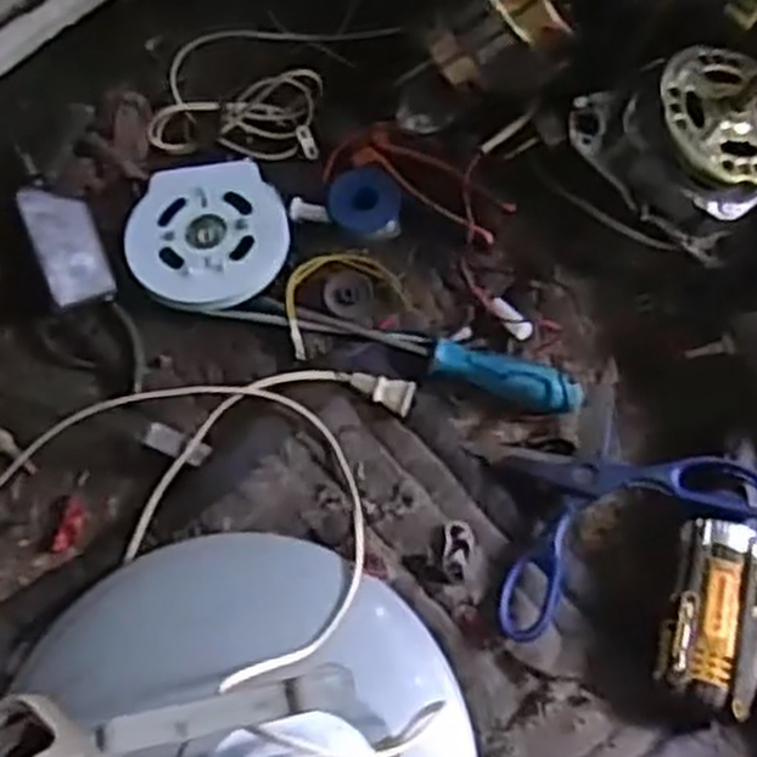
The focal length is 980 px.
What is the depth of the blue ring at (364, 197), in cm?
76.5
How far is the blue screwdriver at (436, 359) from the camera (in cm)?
71.2
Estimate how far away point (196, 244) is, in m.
0.740
